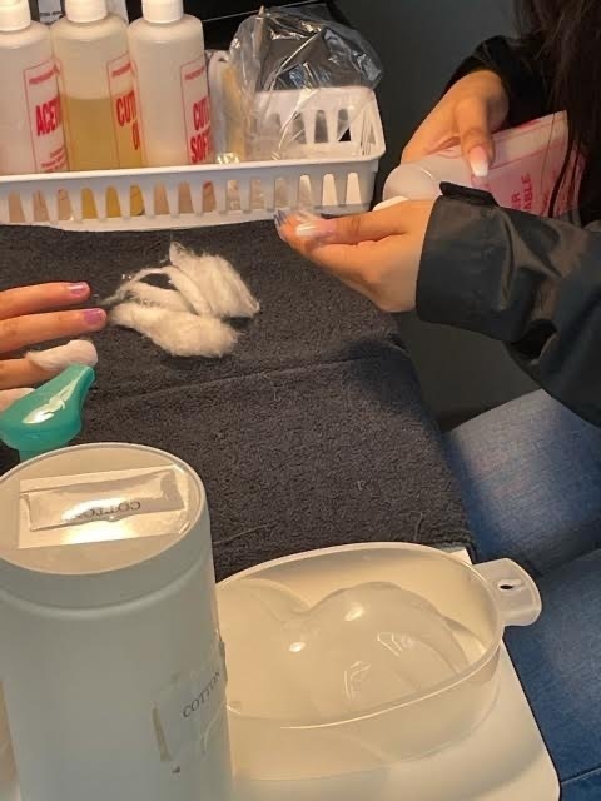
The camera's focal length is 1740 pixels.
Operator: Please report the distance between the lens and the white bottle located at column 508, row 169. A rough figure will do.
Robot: roughly 124 cm
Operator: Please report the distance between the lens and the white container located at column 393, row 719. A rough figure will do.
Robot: roughly 90 cm
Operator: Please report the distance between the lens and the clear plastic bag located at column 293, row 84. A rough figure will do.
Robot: roughly 141 cm
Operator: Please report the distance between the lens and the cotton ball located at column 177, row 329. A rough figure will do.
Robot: roughly 121 cm
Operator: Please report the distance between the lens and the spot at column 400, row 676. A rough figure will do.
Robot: roughly 95 cm
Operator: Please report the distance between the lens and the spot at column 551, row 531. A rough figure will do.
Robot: roughly 130 cm
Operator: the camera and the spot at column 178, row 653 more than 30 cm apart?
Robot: yes
